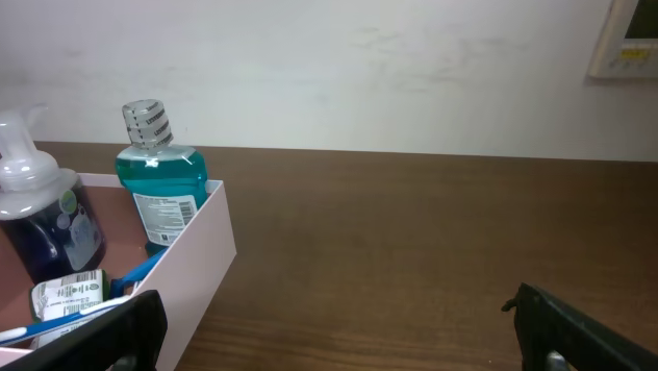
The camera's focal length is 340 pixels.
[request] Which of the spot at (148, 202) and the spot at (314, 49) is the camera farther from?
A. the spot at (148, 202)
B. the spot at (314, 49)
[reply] B
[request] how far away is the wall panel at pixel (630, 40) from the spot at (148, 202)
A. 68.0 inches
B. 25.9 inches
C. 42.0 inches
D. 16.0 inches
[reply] B
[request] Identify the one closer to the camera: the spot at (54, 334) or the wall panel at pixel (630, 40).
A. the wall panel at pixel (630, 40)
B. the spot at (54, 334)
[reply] B
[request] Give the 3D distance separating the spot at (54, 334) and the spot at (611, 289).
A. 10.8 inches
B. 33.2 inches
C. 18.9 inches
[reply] C
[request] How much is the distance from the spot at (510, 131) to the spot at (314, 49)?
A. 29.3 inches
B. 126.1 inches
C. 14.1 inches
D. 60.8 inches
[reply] C
